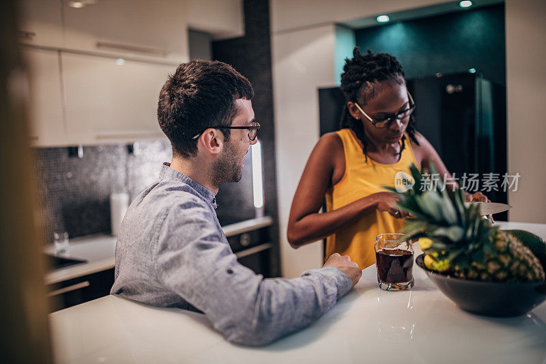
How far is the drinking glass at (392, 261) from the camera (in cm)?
114.5
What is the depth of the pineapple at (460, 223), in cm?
87.0
